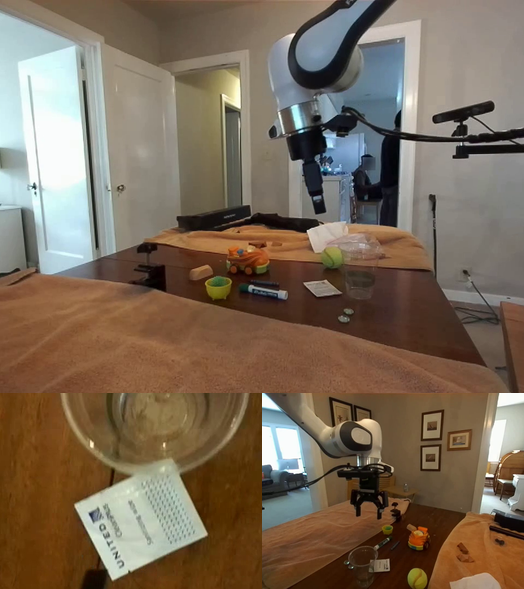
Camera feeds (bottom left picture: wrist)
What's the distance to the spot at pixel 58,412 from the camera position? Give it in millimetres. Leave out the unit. 362
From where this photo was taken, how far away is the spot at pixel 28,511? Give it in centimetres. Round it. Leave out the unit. 37
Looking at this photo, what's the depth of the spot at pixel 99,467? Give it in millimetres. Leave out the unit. 361
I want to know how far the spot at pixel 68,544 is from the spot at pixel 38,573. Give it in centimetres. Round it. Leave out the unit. 3
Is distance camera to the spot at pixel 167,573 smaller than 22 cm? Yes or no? no
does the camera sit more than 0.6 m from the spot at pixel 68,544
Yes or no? no
